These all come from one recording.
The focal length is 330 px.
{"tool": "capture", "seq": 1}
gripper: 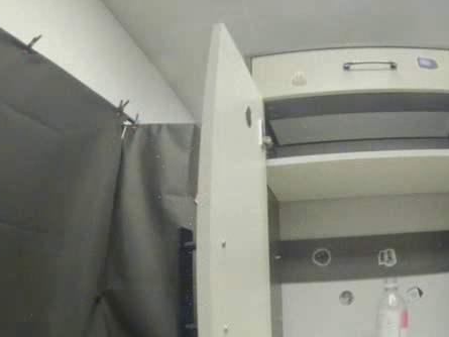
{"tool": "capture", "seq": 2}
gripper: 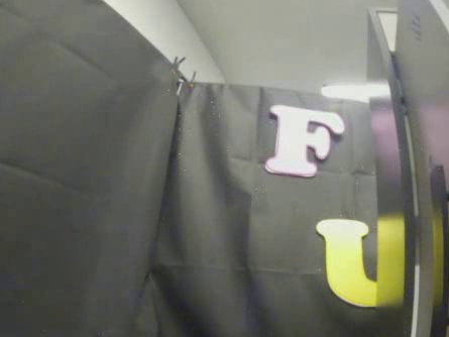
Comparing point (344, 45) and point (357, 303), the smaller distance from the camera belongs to point (357, 303).
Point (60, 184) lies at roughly 26.6 inches from the camera.
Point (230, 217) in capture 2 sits 38.6 inches from the camera.
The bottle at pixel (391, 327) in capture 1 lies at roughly 18.4 inches from the camera.
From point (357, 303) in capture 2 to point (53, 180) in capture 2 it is 34.1 inches.
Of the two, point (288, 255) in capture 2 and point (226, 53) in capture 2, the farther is point (226, 53) in capture 2.
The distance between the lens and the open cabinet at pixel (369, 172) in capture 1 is 25.4 inches.
